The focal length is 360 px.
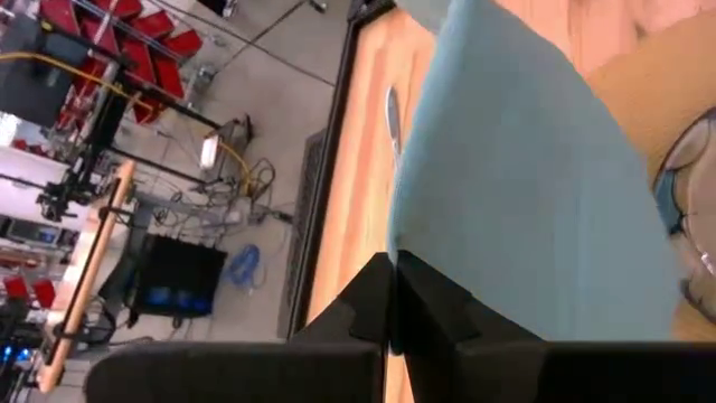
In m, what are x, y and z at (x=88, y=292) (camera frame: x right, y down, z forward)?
(-1.449, 0.463, 1.908)

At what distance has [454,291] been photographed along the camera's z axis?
0.076 meters

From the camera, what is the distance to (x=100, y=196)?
87.77 inches

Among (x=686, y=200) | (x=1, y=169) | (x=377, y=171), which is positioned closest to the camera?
(x=686, y=200)

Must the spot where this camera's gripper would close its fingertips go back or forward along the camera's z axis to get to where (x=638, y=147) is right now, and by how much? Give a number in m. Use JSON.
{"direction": "forward", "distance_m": 0.197}

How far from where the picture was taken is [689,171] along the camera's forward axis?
0.261m

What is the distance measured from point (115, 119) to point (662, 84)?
2.850 m

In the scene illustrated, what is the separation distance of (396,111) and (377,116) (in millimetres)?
40

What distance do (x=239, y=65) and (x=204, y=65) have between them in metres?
0.664

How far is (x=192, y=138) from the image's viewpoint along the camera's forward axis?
3656mm

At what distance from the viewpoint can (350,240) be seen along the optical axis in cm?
52.9

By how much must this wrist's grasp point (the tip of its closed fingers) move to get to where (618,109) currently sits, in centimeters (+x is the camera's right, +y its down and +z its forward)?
(22.5, -10.7, 21.8)

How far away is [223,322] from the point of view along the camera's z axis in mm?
2397

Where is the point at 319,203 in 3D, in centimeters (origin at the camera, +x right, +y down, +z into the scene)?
(-6.8, -0.4, 59.2)

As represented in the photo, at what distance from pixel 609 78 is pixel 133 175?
2.370m

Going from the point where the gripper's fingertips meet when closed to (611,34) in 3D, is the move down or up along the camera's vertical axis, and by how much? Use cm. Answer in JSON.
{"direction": "up", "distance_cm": 19.0}

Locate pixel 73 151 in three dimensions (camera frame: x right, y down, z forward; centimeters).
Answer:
(-184.6, -34.7, 229.7)

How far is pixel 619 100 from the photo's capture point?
33.0 cm

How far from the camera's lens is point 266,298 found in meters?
2.127

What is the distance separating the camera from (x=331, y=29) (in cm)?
261.4

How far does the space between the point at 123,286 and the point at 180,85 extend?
2.471m

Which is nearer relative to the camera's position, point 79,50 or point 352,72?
point 352,72

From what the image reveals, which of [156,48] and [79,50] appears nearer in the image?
[79,50]

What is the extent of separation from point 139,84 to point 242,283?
5.276 ft

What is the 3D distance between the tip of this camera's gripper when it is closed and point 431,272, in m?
0.023

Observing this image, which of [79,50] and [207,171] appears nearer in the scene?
[79,50]

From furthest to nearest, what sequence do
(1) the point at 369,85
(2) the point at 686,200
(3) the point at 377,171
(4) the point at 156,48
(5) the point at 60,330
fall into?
(4) the point at 156,48 → (5) the point at 60,330 → (1) the point at 369,85 → (3) the point at 377,171 → (2) the point at 686,200
